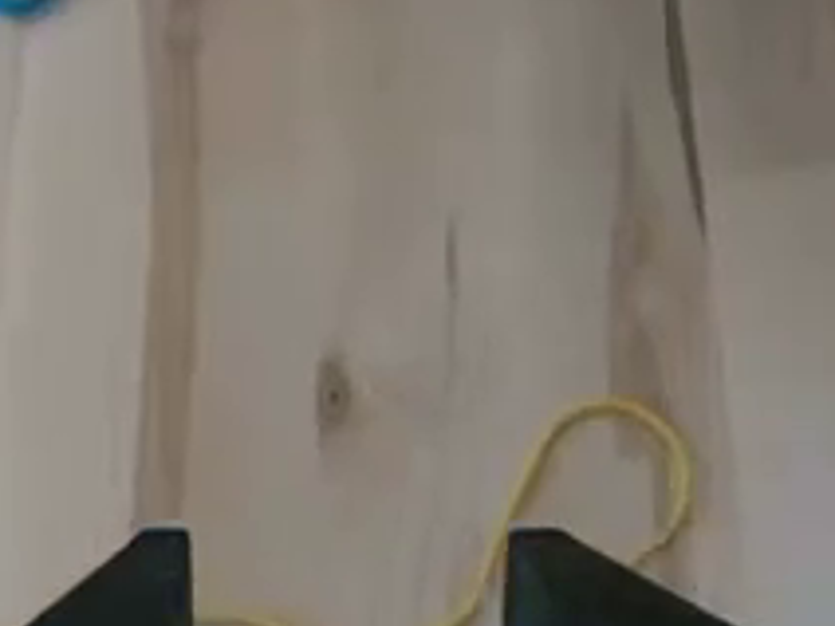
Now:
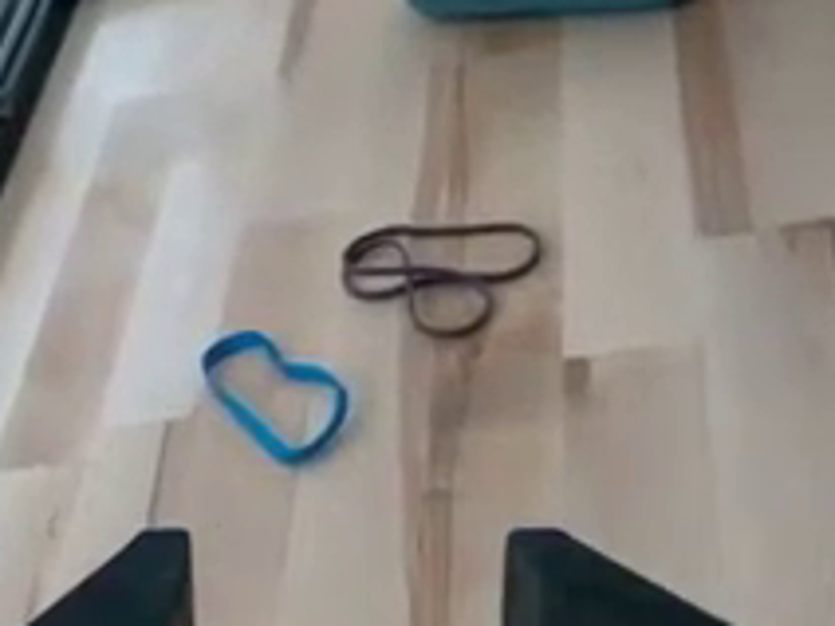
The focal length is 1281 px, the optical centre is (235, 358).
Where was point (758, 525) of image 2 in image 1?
[535, 51]
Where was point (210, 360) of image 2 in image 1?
out of view
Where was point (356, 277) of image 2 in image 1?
out of view
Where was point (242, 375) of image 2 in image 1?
out of view
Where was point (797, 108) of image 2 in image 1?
out of view
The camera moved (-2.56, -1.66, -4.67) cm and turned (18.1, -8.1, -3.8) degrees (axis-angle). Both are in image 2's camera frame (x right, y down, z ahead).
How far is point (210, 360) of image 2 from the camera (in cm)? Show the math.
Same point in image 1: out of view, so can't triangulate
Depth by eye ~ 47.9 cm
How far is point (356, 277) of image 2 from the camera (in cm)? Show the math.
Same point in image 1: out of view, so can't triangulate
Depth by eye ~ 47.8 cm
